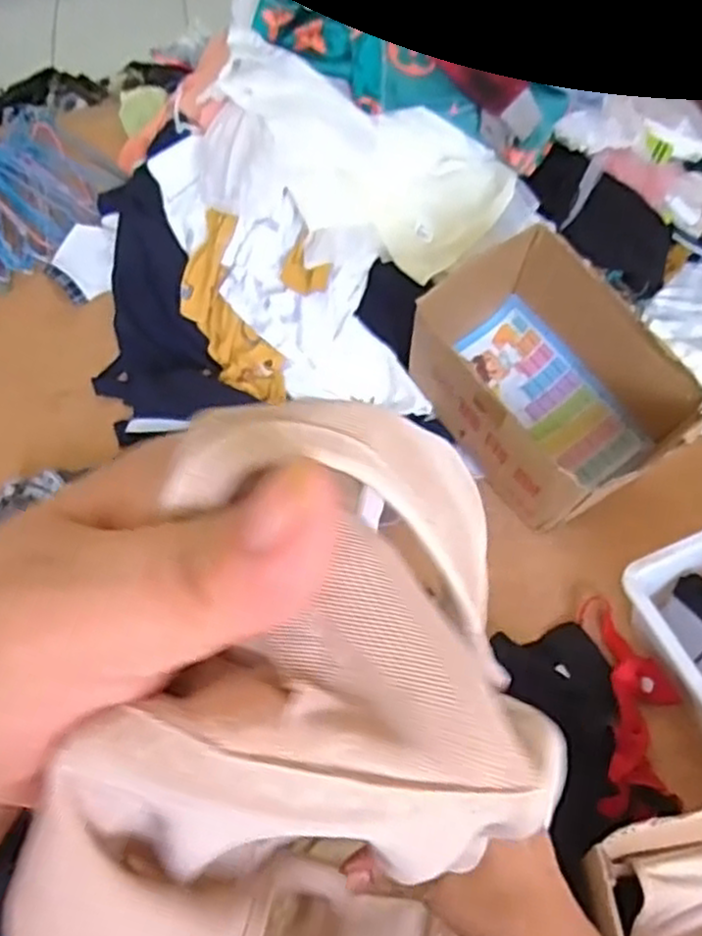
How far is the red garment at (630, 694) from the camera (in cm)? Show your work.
Edge pixels: (606, 600), (633, 820)
Real span ≈ 24.6 cm
Span in the image = √((633 − 606)² + (820 − 600)²) = 222 px
Focal length ≈ 740 px
Depth = focal length × real span / span in the image = 740 × 24.6 / 222 = 82.0 cm
